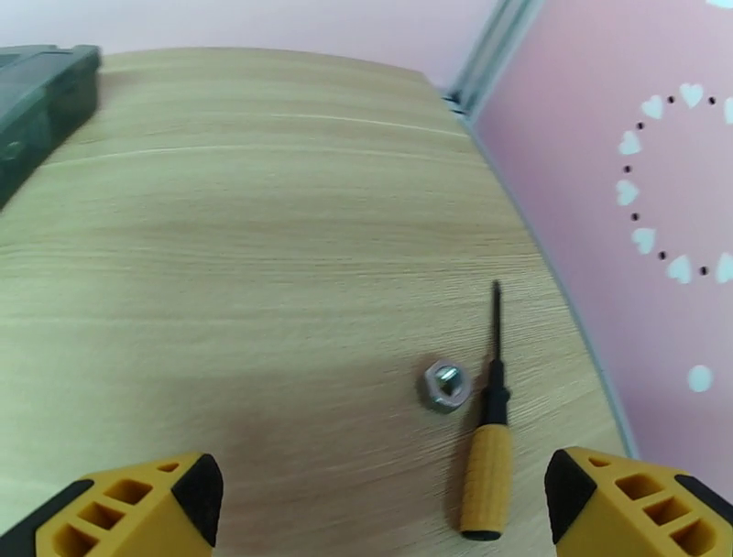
camera to the metal nut at (446, 386) distance pls
Report lengths in meters. No need to be exact. -> Looks like 0.18 m.
Work out how far the gripper fingertips are from the small screwdriver at (486, 430). Report lengths in meters. No need to be exact. -> Close to 0.09 m.
Figure out whether the metal nut at (446, 386) lies left or right of the hand. -> For the metal nut at (446, 386), it's right.
